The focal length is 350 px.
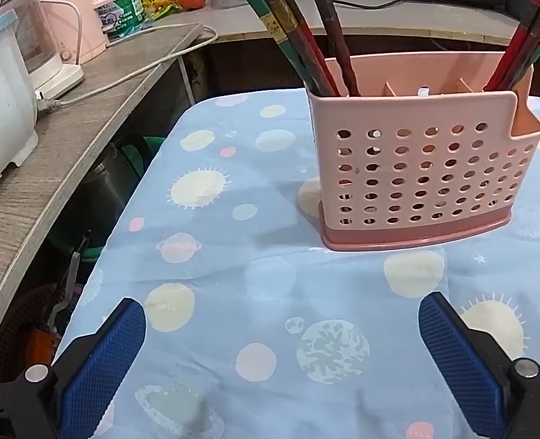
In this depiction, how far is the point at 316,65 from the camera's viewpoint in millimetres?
173

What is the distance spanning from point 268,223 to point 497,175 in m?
0.206

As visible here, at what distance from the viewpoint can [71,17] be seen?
500 millimetres

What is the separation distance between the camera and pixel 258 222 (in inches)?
12.88

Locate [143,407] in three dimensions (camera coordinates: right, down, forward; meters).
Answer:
(-0.096, 0.143, 0.223)

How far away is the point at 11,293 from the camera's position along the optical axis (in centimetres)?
24.1

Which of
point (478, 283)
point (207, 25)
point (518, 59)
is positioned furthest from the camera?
point (207, 25)

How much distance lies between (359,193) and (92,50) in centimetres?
62.5

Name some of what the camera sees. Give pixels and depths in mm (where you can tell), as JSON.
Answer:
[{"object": "pink perforated utensil basket", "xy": [420, 169], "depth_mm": 221}, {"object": "pink kettle", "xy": [75, 0]}, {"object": "blue planet-print tablecloth", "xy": [279, 328], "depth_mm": 254}]

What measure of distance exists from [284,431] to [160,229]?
0.736 feet

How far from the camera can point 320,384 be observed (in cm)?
22.1

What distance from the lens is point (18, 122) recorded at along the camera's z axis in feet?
1.049

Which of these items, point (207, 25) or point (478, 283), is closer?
point (478, 283)

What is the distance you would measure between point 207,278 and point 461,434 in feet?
0.774

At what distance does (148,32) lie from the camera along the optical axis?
626 mm

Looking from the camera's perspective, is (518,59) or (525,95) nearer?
(518,59)

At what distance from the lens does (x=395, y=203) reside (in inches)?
9.79

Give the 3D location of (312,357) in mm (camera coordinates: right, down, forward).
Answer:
(30, 99, 235)
